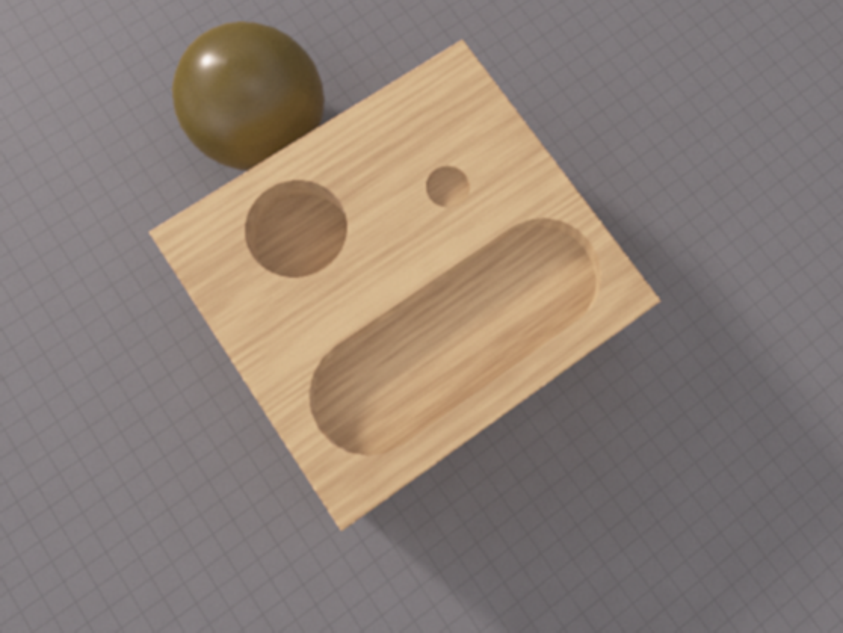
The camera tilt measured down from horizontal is 80°.
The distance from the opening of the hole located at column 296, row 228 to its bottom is 1.9 cm.
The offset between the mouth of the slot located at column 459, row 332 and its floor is 1.2 cm.
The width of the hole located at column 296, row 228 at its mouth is 4.0 cm.
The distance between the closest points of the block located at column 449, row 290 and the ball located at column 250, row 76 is 1.4 cm.
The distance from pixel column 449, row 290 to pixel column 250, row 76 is 12.3 cm.
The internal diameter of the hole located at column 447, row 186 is 1.8 cm.
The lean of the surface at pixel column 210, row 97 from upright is 60°.
